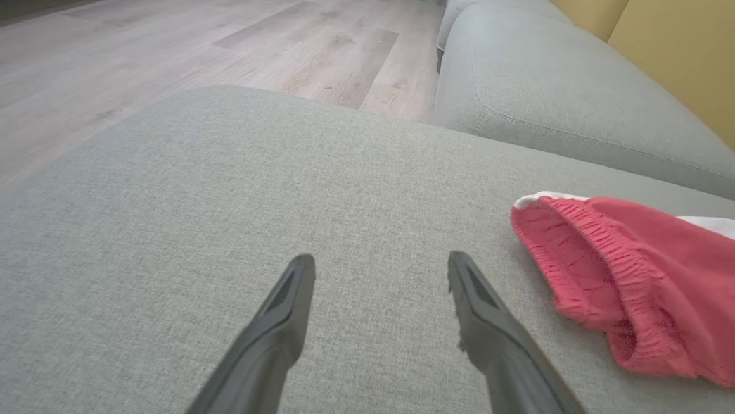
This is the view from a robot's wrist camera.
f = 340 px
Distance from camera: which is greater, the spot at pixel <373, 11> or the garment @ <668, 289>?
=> The spot at pixel <373, 11> is further away.
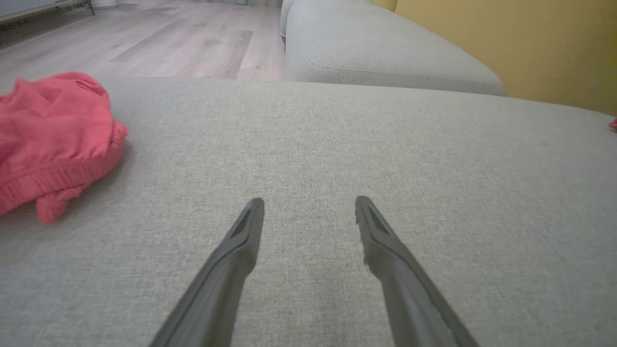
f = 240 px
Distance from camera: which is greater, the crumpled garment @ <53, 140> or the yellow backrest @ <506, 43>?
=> The yellow backrest is further away.
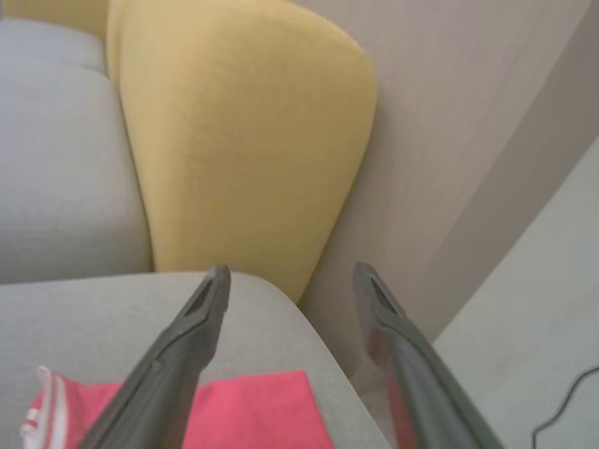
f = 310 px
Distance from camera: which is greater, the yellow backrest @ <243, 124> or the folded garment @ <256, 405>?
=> The yellow backrest is further away.
